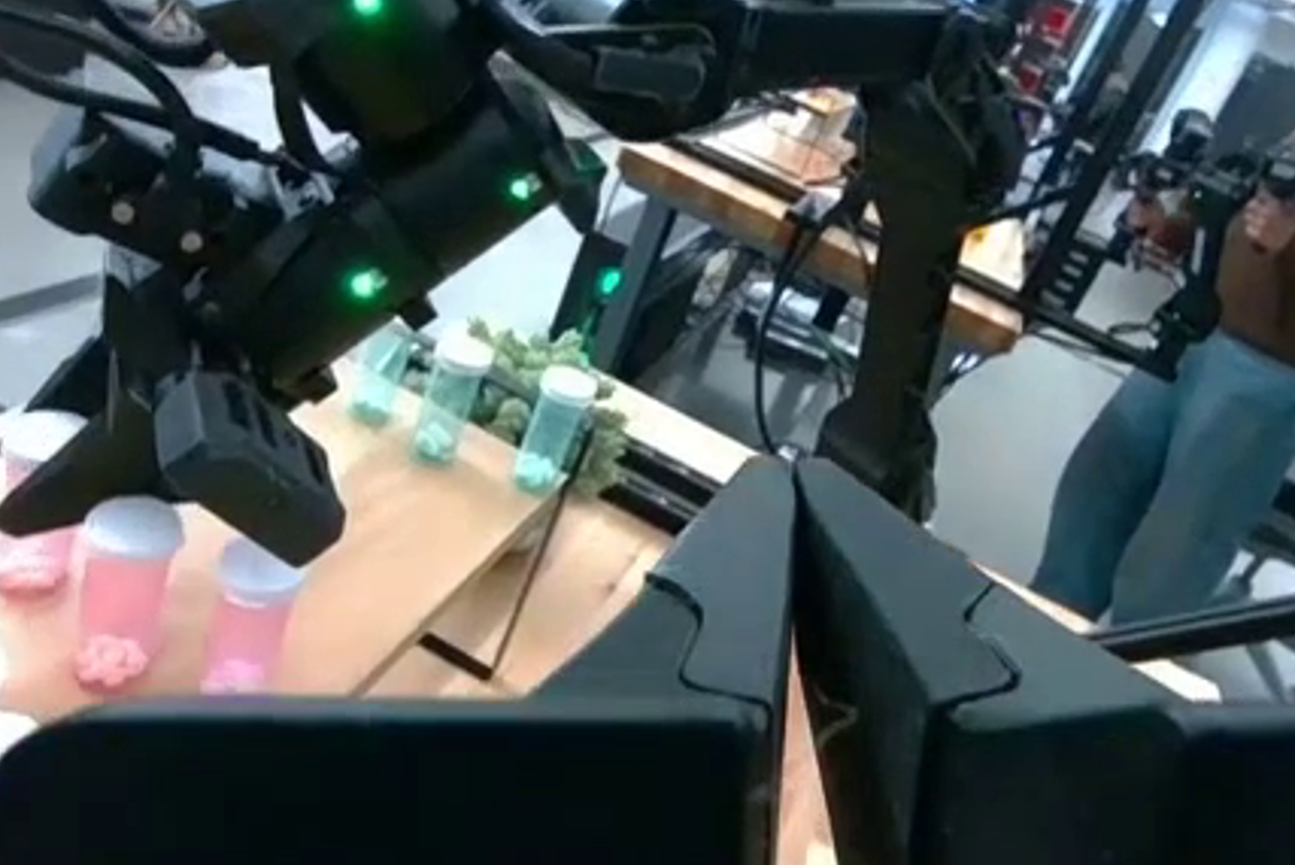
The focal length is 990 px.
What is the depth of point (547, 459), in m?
0.495
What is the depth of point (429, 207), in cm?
31.3
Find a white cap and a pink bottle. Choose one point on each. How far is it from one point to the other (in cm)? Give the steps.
White cap: at (134, 526), depth ≈ 30.5 cm
Pink bottle: at (262, 581), depth ≈ 30.3 cm
Difference across the image ≈ 4.4 cm
Depth difference = 30.5 − 30.3 = 0.2 cm
Total distance = √(difference across the image² + depth difference²) = √(4.4² + 0.2²) = 4.4 cm
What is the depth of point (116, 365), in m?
0.307
